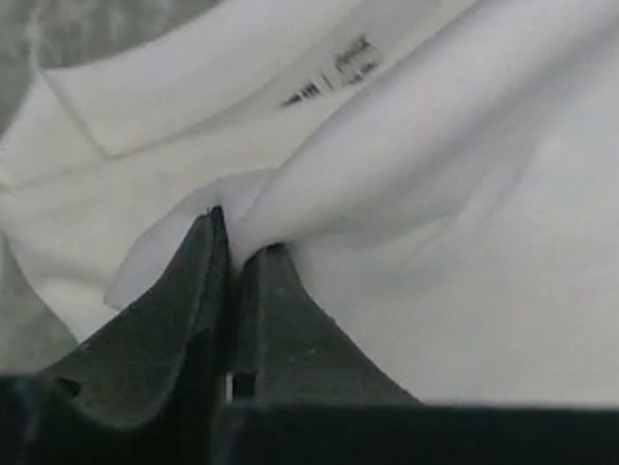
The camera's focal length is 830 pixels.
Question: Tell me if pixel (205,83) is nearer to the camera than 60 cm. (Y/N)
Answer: Y

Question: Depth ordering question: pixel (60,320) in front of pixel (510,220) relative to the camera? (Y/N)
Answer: N

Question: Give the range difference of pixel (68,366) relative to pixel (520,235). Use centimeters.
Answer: -11.9

